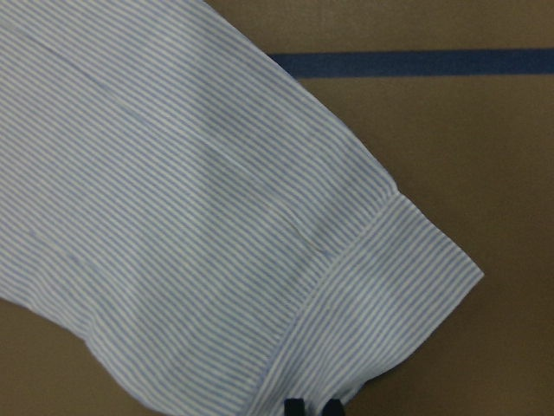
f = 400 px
In this image, the depth of point (377, 178) is roughly 6.1 in.
Point (308, 124) sits 6.2 in from the camera.
The z-distance from the camera to point (335, 201) is 6.2 in.
Measured from the camera, point (180, 280) is 6.4 in away.
The actual distance between point (377, 178) and point (335, 201) is close to 0.7 in.
The camera is separated from point (462, 371) by 6.1 in.
From where the picture was taken, point (339, 100) is about 6.3 in away.
